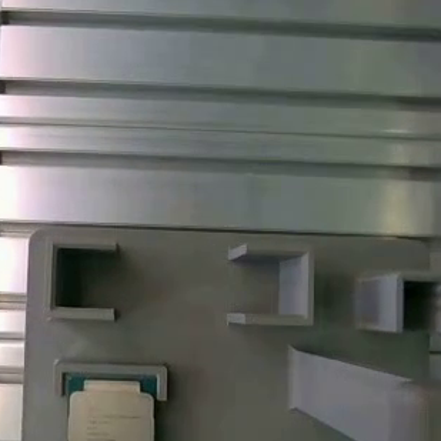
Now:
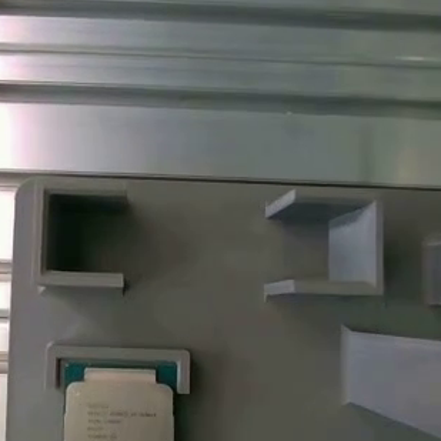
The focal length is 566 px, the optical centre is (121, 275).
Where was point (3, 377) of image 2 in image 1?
[19, 387]
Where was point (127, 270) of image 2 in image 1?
[117, 303]
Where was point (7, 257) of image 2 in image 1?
[22, 291]
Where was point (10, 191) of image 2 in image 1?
[24, 238]
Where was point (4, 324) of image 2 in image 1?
[20, 345]
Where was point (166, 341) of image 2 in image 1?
[148, 359]
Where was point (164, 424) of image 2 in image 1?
[146, 424]
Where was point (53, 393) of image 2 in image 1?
[59, 400]
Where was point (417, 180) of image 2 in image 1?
[351, 228]
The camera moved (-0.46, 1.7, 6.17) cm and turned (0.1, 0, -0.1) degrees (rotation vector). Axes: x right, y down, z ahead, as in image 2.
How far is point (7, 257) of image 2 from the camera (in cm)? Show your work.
Match in image 1: (22, 291)
Lens distortion: small
Without the rotation = (22, 291) rotated by (-0.1, 0, 0.1) degrees = (22, 292)
Shift in y = 292 - 257 = 35 px
Pixels from centre = 292 - 275 = 17 px
Depth = (focal length * move down - pixels from centre * move ahead) / shift = (566 * 1.7 - 17 * 6.17) / 35 = (962.2 - 104.89) / 35 = 857.31 / 35 = 24.5 cm
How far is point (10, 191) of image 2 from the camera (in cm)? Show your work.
Match in image 1: (24, 238)
Lens distortion: small
Without the rotation = (24, 238) rotated by (-0.1, 0, 0.1) degrees = (24, 239)
Shift in y = 239 - 191 = 48 px
Pixels from centre = 239 - 275 = -36 px
Depth = (focal length * move down - pixels from centre * move ahead) / shift = (566 * 1.7 - (-36) * 6.17) / 48 = (962.2 - (-222.12)) / 48 = 1184.32 / 48 = 24.7 cm
